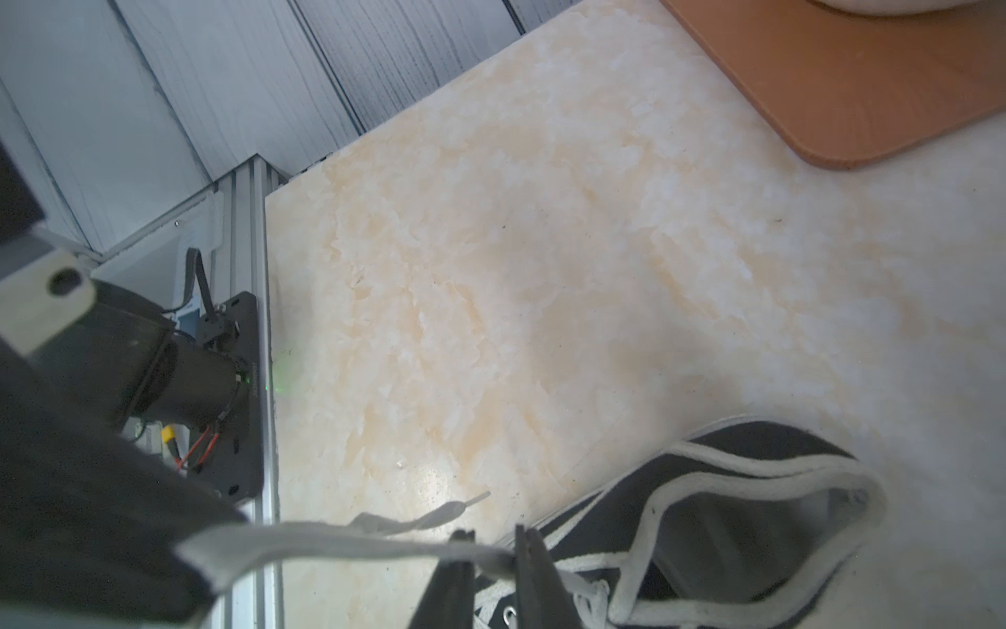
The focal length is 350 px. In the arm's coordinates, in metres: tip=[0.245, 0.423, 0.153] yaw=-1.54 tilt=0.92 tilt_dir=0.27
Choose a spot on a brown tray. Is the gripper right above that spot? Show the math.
Brown tray: at (857, 86)
Spot straight below the gripper: (556, 519)
Gap right in the picture ≈ 0.218 m
Gap up in the picture ≈ 0.251 m
Picture right, in the arm's axes = (cos(yaw), sin(yaw)) = (cos(-1.54), sin(-1.54)) = (0.031, -1.000)
Picture up, in the arm's axes = (-sin(yaw), cos(yaw)) = (1.000, 0.031)
Move = gap right * picture right + gap up * picture up = 0.218 * (0.031, -1.000) + 0.251 * (1.000, 0.031) = (0.258, -0.210) m
Goal = tip + move = (0.245, 0.423) + (0.258, -0.210) = (0.503, 0.213) m
Length of the move = sqrt(0.258^2 + (-0.210)^2) = 0.333 m
Lined up (within 0.02 m)? 0.333 >= 0.02, so no
